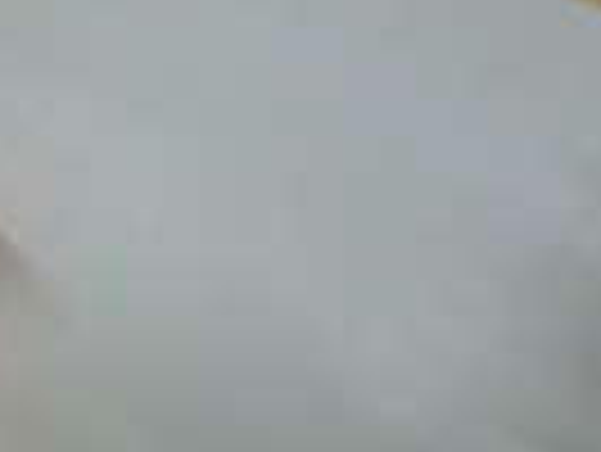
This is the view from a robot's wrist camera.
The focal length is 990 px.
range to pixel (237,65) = 35 cm
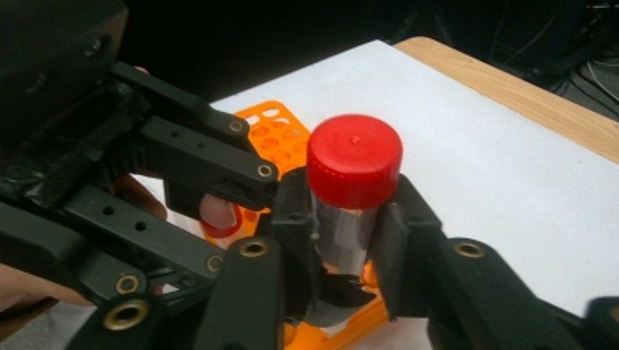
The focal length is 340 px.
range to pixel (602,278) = 25 cm
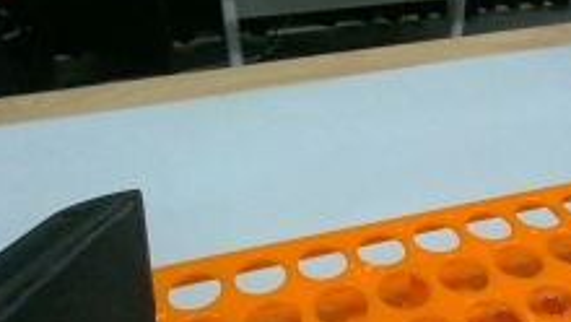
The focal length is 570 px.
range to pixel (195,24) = 222 cm
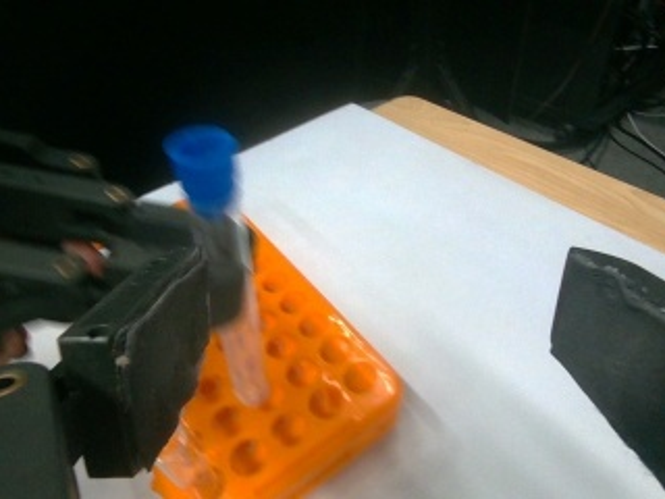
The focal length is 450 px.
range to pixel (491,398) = 27 cm
